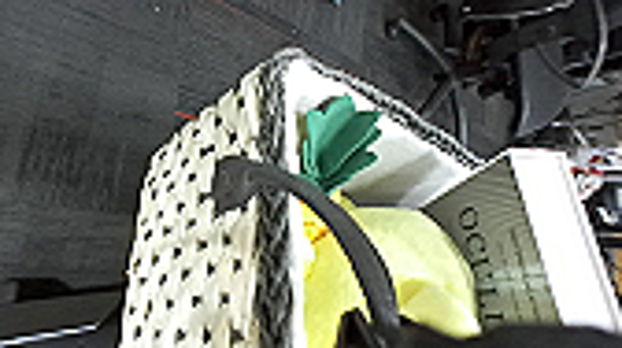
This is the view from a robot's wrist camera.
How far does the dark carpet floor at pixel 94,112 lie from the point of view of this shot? roughly 68.1 centimeters
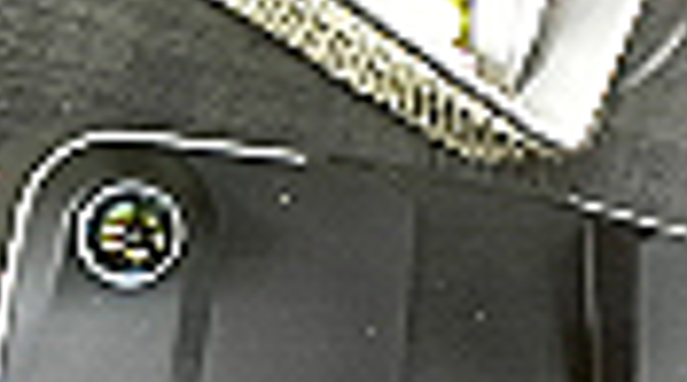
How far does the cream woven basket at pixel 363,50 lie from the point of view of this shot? roughly 60.9 centimeters
